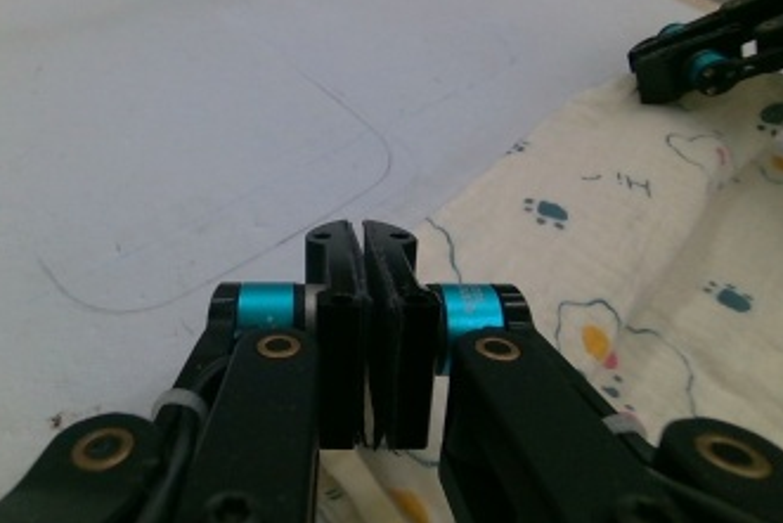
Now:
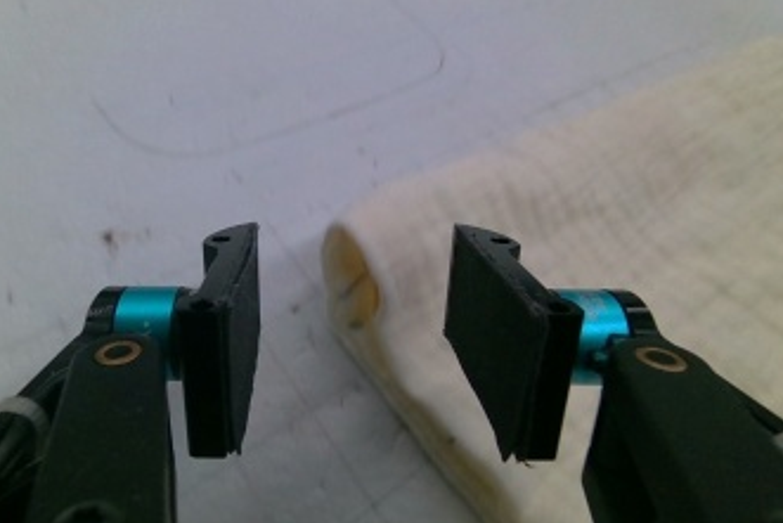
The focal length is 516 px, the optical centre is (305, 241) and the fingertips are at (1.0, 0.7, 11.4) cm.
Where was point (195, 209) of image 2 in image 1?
[147, 374]
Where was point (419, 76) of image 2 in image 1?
[368, 184]
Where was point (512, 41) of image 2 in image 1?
[457, 130]
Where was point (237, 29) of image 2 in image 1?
[181, 153]
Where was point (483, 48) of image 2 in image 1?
[429, 142]
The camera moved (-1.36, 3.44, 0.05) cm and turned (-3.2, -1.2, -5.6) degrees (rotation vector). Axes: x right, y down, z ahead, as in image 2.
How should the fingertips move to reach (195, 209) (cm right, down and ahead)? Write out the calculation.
Same point in image 1: (147, 374)
Lens distortion: small
With the camera's turn undone = (147, 374) rotated by (3.2, 1.2, 5.6) degrees = (150, 328)
Shift in y = 328 - 209 = 119 px
Pixels from centre = 328 - 241 = 87 px
Depth = (focal length × move down - pixels from centre × move ahead) / shift = (516 × 3.44 - 87 × 0.05) / 119 = (1775.04 - 4.35) / 119 = 1770.69 / 119 = 14.9 cm
Right of the camera = (x - centre x) × depth / focal length = (195 - 305) × 14.9 / 516 = -3.2 cm
Down from the camera = (y - centre y) × depth / focal length = (209 - 241) × 14.9 / 516 = -0.9 cm
From the fingertips = (right, down, depth) - fingertips = (-3.2, -0.9, 14.9) - (1.0, 0.7, 11.4) = (-4.2, -1.6, 3.5) cm
Between the fingers? no
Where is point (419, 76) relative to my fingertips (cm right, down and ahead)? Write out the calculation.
Same point in image 1: (368, 184)
Lens distortion: small
With the camera's turn undone = (368, 184) rotated by (3.2, 1.2, 5.6) degrees = (386, 161)
Shift in y = 161 - 76 = 85 px
Pixels from centre = 161 - 241 = -80 px
Depth = (focal length × move down - pixels from centre × move ahead) / shift = (516 × 3.44 - (-80) × 0.05) / 85 = (1775.04 - (-4)) / 85 = 1779.04 / 85 = 20.9 cm
Right of the camera = (x - centre x) × depth / focal length = (419 - 305) × 20.9 / 516 = 4.6 cm
Down from the camera = (y - centre y) × depth / focal length = (76 - 241) × 20.9 / 516 = -6.7 cm
From the fingertips = (right, down, depth) - fingertips = (4.6, -6.7, 20.9) - (1.0, 0.7, 11.4) = (3.6, -7.4, 9.5) cm
Between the fingers? no
